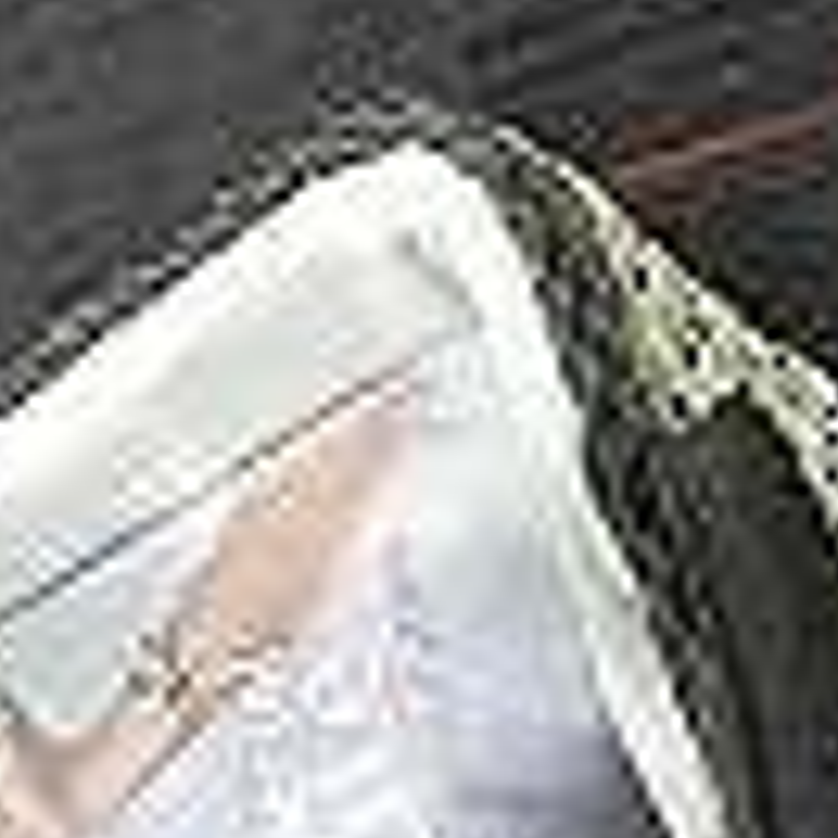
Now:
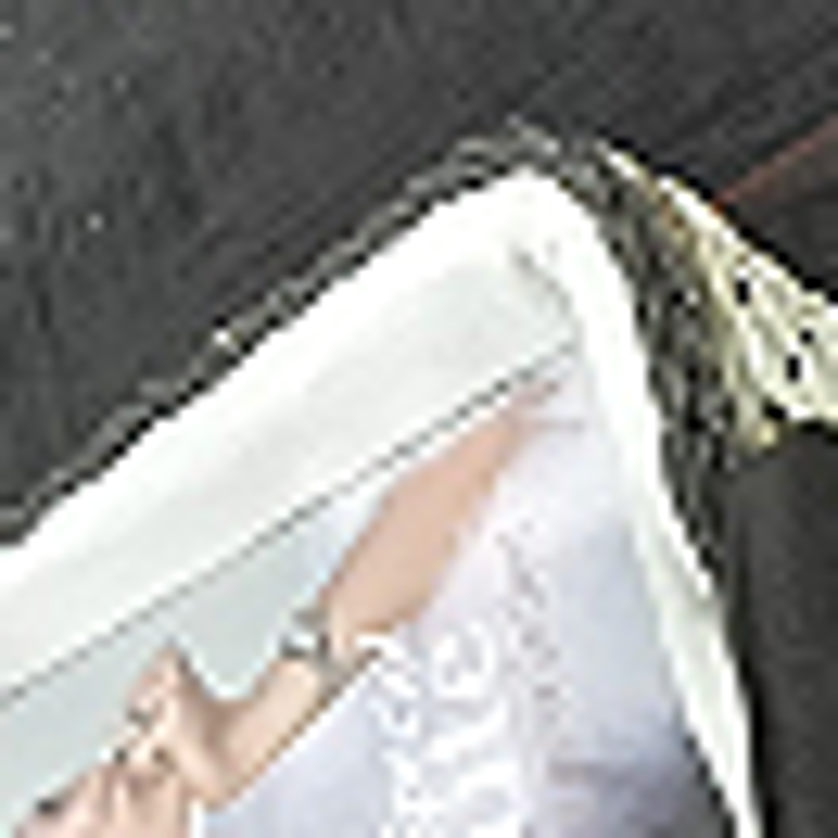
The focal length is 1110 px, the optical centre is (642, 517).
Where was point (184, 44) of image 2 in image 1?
out of view
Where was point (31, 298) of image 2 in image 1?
out of view
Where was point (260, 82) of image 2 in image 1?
out of view
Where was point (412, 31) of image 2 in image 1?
out of view
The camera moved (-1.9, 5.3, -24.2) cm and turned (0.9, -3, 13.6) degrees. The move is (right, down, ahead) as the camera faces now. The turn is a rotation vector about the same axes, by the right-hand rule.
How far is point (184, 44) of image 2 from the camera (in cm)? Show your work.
Same point in image 1: out of view, so can't triangulate
Depth ≈ 81.1 cm
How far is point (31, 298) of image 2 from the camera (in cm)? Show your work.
Same point in image 1: out of view, so can't triangulate
Depth ≈ 90.1 cm
